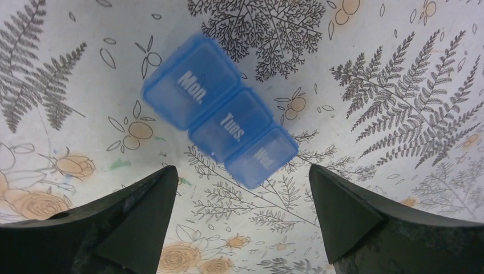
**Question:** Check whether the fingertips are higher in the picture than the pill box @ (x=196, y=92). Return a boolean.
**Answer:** False

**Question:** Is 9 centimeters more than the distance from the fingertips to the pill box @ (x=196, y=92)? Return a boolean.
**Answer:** True

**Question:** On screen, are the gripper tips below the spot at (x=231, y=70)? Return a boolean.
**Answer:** True

